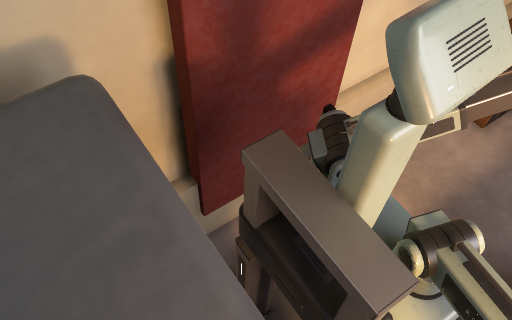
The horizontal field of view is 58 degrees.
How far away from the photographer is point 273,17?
4.731 feet

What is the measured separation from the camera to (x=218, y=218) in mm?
2313

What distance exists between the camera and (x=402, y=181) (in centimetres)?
259.8

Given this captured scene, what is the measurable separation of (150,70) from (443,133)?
863 mm

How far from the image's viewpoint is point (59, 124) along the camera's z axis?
0.901 meters

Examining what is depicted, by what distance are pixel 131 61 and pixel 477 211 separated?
2.010m

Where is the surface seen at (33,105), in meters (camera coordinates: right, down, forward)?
(-0.442, -0.108, 0.926)

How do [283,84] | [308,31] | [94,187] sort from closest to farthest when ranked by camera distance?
[94,187] < [308,31] < [283,84]

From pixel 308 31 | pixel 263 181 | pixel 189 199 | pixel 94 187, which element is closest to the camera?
pixel 94 187

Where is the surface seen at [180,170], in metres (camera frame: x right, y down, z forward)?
(-0.313, 0.044, 1.933)

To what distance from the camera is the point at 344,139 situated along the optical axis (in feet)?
3.725

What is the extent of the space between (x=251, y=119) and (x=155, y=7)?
62.6 cm

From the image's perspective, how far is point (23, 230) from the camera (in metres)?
0.771

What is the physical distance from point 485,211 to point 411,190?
0.398 metres

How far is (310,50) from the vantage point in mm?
1690

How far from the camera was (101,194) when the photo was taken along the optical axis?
0.816 metres

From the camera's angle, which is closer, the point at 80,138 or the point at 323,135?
the point at 80,138

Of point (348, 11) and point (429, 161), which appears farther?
point (429, 161)

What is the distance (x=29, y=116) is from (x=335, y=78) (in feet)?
4.325

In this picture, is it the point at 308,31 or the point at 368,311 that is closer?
the point at 368,311

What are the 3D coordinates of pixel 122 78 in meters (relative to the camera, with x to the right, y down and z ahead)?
(-0.398, -0.243, 1.391)

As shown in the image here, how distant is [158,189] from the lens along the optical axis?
834 millimetres

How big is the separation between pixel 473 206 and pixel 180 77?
183.4cm
